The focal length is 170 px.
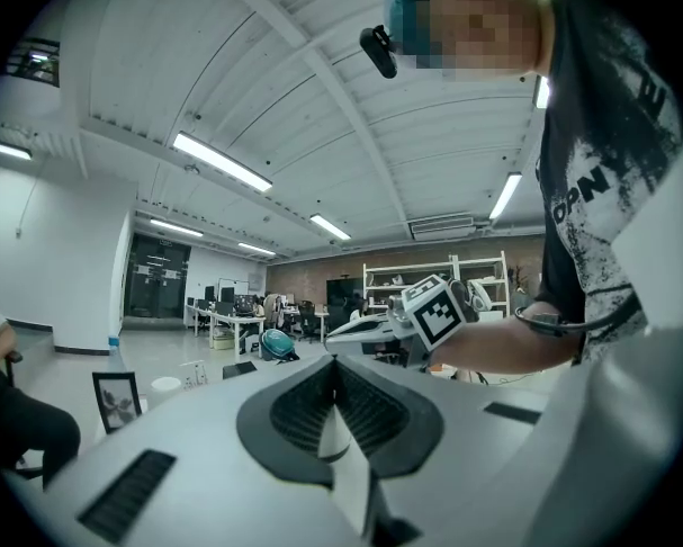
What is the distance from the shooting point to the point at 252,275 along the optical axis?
5.13m

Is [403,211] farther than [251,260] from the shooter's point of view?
No

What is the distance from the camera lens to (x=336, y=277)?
4.74m

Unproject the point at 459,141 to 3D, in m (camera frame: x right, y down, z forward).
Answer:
(1.432, -1.576, 1.499)

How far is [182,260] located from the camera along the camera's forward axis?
12.944ft

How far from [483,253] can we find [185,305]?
804.9cm

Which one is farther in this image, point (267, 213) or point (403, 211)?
point (267, 213)

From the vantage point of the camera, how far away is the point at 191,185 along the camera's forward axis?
207.4 centimetres

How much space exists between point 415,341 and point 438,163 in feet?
8.70

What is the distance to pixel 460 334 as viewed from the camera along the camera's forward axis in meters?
0.20

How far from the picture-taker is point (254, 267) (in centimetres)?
519.4

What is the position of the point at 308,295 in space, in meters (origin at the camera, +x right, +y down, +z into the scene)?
(-0.971, 0.657, 4.973)

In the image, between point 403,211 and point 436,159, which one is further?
point 403,211

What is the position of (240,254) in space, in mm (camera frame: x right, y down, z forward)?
(-3177, -587, 4820)

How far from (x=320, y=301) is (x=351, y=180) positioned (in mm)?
3346

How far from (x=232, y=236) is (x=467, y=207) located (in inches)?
220.24

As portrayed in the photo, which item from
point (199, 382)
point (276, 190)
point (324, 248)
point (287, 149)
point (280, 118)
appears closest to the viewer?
point (199, 382)

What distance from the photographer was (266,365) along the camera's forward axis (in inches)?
100.38

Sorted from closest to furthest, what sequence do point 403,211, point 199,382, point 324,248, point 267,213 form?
point 199,382 → point 403,211 → point 267,213 → point 324,248

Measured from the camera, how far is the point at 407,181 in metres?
2.37

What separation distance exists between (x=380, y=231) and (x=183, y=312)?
6.15 meters

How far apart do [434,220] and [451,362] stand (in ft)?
12.15

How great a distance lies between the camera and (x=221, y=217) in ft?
10.81
